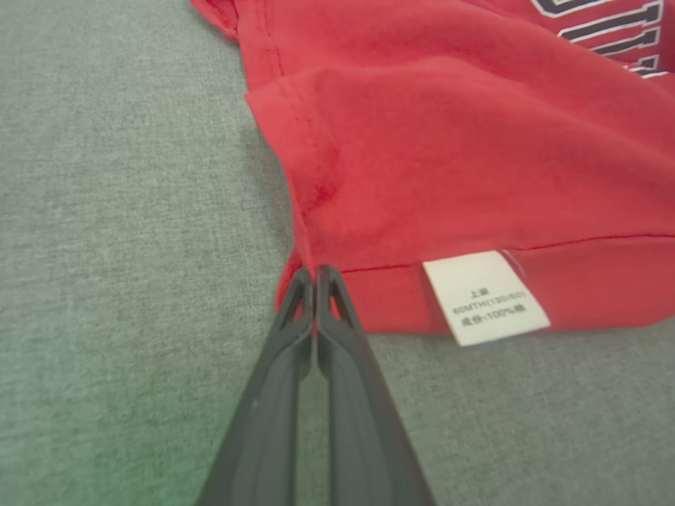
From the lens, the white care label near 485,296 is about 11.4 cm away.
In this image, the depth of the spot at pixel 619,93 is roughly 16.0 cm.
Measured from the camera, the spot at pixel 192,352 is 9.3 cm away.
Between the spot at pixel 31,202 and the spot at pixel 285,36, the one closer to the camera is the spot at pixel 31,202.
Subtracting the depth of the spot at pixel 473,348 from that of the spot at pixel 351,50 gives 5.4 cm.
